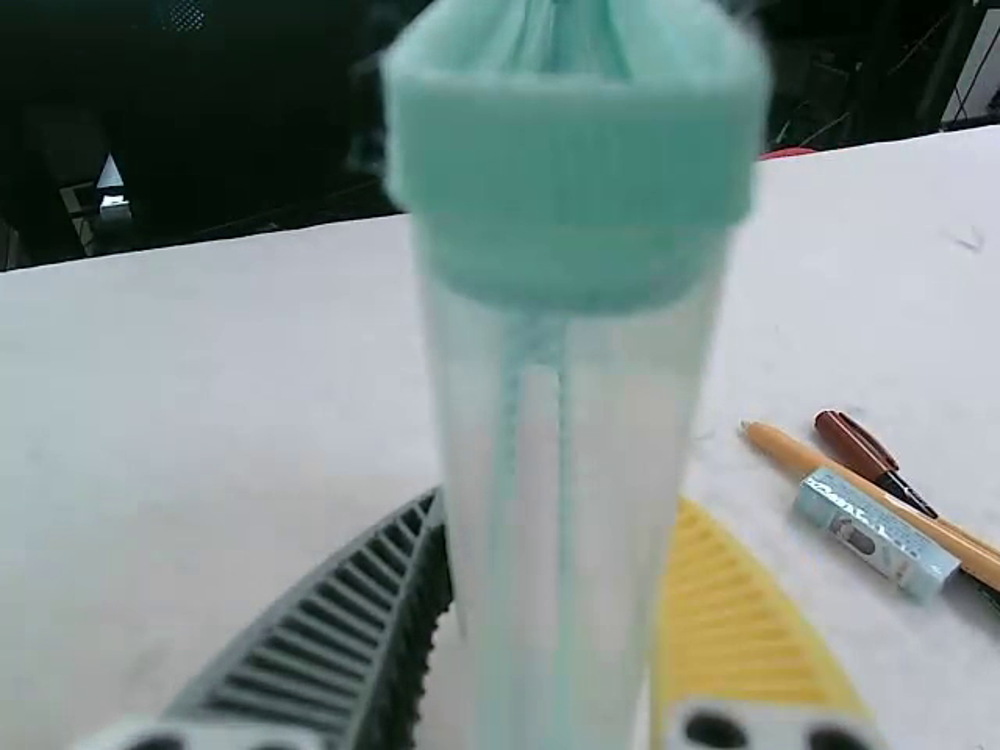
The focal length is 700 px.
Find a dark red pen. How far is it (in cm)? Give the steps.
Pixel: (864, 452)
Edge pixels: (815, 415), (937, 516)
Size in the image = √((937 - 815)² + (516 - 415)²) = 158 px
Physical size ≈ 6.7 cm
Distance = focal length × physical size / size in the image = 700 × 6.7 / 158 = 29.7 cm
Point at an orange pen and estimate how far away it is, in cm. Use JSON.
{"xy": [792, 450], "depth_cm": 32.2}
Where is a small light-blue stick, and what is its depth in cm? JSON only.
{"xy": [871, 535], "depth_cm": 28.1}
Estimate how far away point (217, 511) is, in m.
0.305
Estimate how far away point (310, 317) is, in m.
0.414
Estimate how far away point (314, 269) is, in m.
0.454
